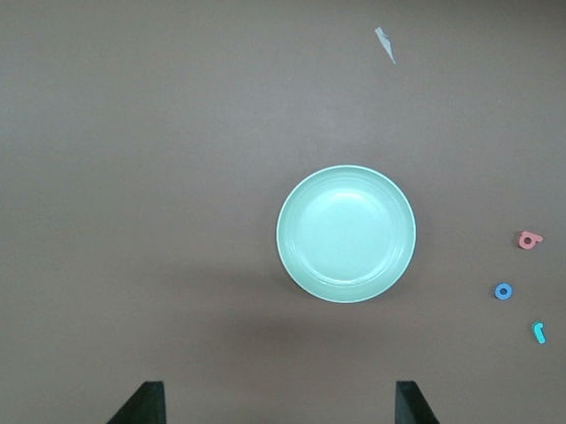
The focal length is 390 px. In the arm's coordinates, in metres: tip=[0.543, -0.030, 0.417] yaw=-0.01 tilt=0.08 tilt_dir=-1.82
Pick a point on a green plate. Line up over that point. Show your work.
Green plate: pixel (346, 221)
Where the gripper would land: (303, 238)
Gap right in the image: about 0.063 m
Gap up in the image: about 0.023 m
Image right, in the arm's axes = (cos(yaw), sin(yaw)) = (cos(-0.01), sin(-0.01)) = (1.000, -0.010)
Image up, in the arm's axes = (-sin(yaw), cos(yaw)) = (0.010, 1.000)
Move = gap right * image right + gap up * image up = 0.063 * (1.000, -0.010) + 0.023 * (0.010, 1.000) = (0.063, 0.022) m
New position = tip + move = (0.543, -0.030) + (0.063, 0.022) = (0.606, -0.008) m
Length of the move = sqrt(0.063^2 + 0.022^2) = 0.067 m
Lined up already (within 0.02 m)? 0.067 >= 0.02, so no
